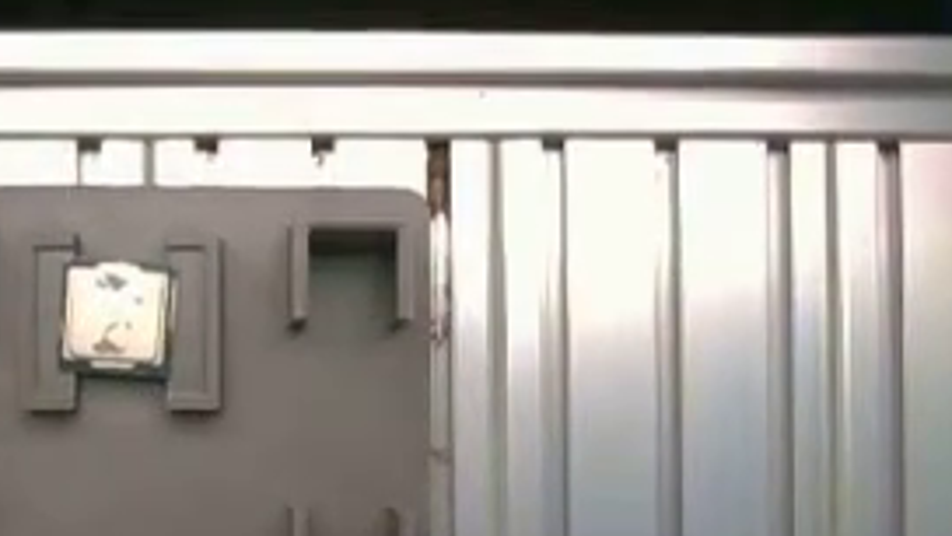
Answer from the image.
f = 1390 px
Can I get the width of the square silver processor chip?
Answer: About 34 mm
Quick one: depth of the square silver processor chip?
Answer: About 449 mm
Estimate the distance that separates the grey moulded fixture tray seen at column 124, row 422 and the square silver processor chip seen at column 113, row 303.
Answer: About 40 mm
